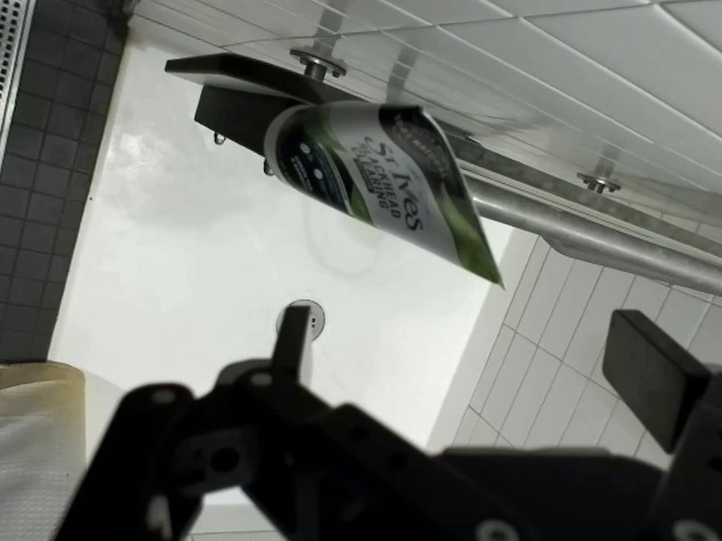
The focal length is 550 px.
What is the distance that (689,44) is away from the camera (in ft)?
0.737

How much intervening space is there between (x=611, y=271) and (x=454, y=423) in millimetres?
626

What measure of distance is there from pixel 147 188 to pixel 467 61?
2.616 feet

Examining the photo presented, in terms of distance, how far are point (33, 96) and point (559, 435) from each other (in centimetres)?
120.0

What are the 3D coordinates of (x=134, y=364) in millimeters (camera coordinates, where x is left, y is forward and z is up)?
(462, 1125, -193)

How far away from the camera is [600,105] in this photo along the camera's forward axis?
0.387 metres

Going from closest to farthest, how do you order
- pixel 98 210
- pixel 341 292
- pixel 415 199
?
pixel 415 199 < pixel 98 210 < pixel 341 292

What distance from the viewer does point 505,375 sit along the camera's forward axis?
54.71 inches

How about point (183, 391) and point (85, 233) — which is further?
point (85, 233)

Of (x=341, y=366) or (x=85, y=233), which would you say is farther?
(x=341, y=366)

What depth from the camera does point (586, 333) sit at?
1184 mm

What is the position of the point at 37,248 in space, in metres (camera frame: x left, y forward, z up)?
(0.576, 0.982, 0.040)

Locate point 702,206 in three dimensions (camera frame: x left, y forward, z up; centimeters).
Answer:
(-45.3, 73.4, 8.6)

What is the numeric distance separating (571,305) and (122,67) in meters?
1.028

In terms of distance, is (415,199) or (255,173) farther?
(255,173)

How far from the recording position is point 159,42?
0.953 meters

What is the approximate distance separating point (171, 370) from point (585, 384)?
874 mm

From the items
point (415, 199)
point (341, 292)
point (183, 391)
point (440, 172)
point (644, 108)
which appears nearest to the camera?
point (183, 391)

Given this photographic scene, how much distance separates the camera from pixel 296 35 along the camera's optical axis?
0.544 meters

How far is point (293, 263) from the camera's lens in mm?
1224

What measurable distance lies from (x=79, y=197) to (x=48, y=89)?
0.609 feet

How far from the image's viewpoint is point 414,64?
478mm

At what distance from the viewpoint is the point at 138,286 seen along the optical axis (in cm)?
108.1
